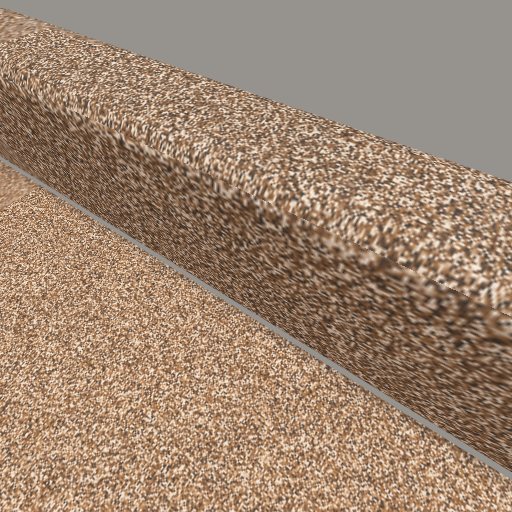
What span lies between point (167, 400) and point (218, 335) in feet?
0.675

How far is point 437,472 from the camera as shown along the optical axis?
720 mm

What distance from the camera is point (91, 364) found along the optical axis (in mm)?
890

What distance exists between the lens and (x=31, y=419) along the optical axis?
0.824m

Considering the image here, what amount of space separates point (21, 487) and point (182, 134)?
866 millimetres

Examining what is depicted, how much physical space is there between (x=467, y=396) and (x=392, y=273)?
0.301 meters

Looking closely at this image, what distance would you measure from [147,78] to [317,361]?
29.74 inches

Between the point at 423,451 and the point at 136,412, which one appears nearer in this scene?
the point at 423,451

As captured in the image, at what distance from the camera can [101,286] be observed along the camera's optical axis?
1.018 m

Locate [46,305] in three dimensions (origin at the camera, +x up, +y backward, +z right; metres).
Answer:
(-0.150, -0.993, -0.637)

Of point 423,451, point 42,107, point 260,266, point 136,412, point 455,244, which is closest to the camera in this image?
point 455,244

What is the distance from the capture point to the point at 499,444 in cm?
61.0

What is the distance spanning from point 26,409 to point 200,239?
0.645 meters

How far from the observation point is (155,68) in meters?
0.638

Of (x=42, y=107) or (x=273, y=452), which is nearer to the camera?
(x=42, y=107)

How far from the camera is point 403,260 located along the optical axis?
404 mm

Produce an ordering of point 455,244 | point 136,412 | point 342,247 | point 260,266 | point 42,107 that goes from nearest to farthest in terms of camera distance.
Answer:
point 455,244 < point 342,247 < point 260,266 < point 42,107 < point 136,412

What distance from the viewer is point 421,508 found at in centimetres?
68.9

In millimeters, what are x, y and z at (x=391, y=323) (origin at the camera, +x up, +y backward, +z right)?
(-106, -511, 212)

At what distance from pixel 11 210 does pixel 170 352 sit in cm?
86.0

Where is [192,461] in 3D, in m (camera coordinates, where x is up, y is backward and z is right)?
(-0.476, -0.757, -0.147)

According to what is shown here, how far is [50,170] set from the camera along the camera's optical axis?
1.019 m
